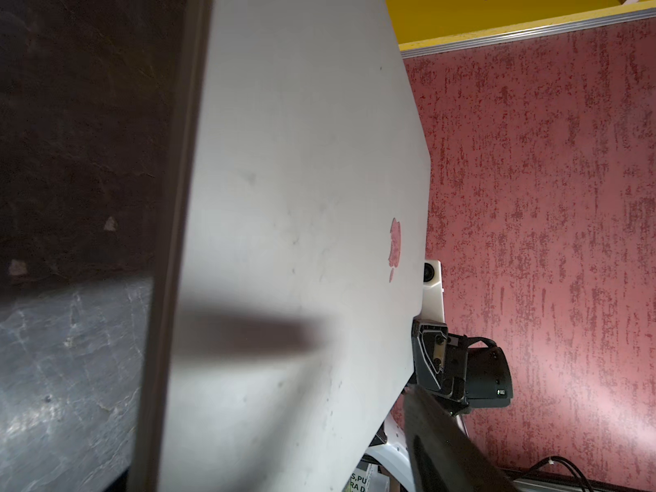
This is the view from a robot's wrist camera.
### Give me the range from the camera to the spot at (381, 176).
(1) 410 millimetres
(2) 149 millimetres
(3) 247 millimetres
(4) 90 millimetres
2

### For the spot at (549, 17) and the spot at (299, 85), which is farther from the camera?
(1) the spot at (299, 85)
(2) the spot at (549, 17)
2

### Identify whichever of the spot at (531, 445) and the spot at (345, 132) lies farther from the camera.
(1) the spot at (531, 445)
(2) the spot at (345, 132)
1

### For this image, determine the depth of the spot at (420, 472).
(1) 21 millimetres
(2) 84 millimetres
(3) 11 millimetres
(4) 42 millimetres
2

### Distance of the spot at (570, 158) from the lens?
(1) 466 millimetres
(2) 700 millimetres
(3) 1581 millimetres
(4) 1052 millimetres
2

